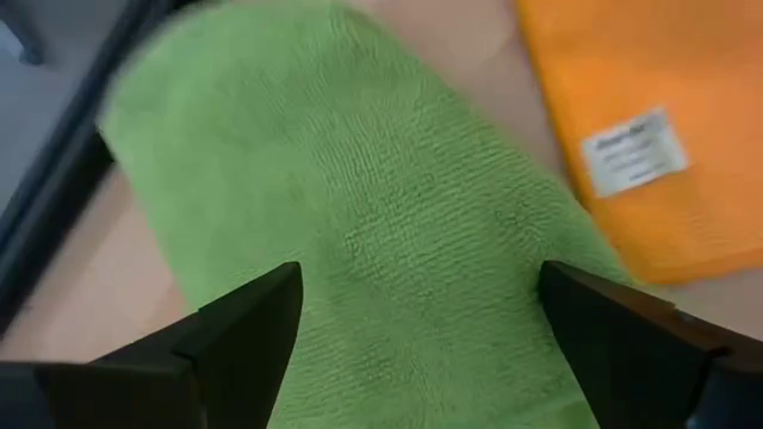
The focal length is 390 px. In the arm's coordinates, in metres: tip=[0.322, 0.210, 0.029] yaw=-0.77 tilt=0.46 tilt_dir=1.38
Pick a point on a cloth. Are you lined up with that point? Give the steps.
Cloth: at (394, 204)
Going straight down, the gripper lands at: (426, 280)
Error right in the picture ≈ -0.010 m
Error up in the picture ≈ 0.024 m
Picture right, in the arm's axes = (cos(yaw), sin(yaw)) = (cos(-0.77), sin(-0.77)) = (0.718, -0.696)
Picture up, in the arm's axes = (-sin(yaw), cos(yaw)) = (0.696, 0.718)
Move = error right · picture right + error up · picture up = -0.010 · (0.718, -0.696) + 0.024 · (0.696, 0.718) = (0.010, 0.024) m
Goal = tip + move = (0.322, 0.210) + (0.010, 0.024) = (0.332, 0.234) m
Length of the move = √(0.010² + 0.024²) = 0.026 m
Lined up (within 0.02 m)? 0.026 ≥ 0.02, so no
